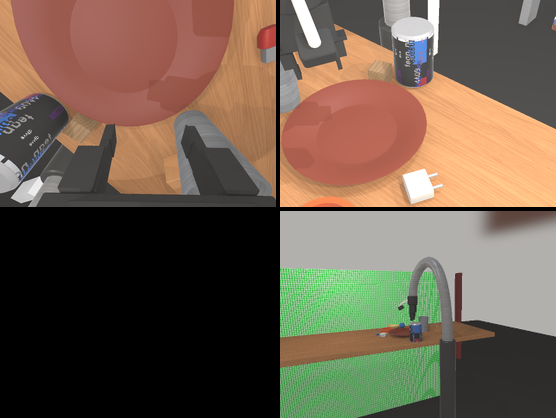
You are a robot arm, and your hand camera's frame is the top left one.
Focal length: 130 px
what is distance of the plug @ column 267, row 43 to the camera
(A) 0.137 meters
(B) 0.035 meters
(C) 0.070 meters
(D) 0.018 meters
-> (A) 0.137 meters
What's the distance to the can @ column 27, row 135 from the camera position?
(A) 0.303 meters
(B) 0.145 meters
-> (B) 0.145 meters
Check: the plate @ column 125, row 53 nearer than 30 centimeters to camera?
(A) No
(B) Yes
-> (B) Yes
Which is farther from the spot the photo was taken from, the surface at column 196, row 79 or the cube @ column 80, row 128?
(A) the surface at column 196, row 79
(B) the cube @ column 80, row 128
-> (B) the cube @ column 80, row 128
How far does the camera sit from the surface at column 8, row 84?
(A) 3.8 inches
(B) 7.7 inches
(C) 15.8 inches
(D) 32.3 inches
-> (B) 7.7 inches
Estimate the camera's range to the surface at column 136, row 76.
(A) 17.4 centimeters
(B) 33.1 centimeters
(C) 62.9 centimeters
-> (A) 17.4 centimeters
